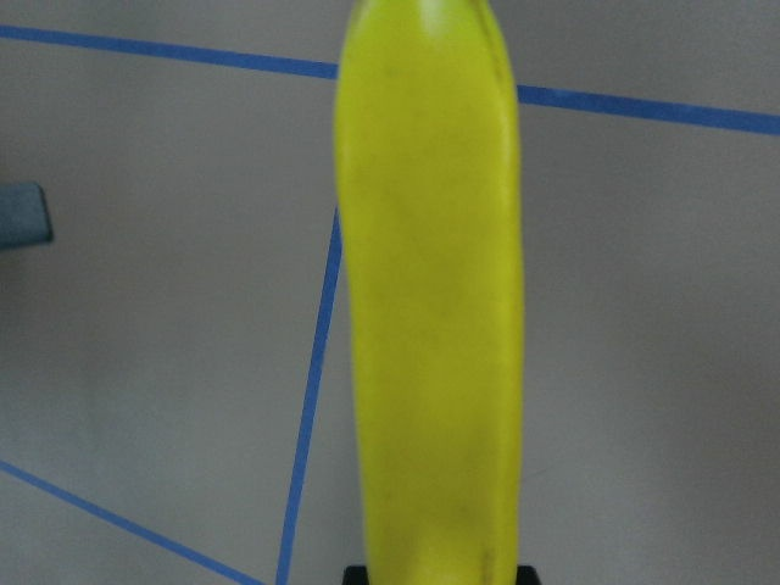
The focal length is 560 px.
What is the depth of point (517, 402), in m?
0.14
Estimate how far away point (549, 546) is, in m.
0.36
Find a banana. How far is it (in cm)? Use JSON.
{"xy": [427, 98], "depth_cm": 10.8}
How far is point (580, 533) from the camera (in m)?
0.35
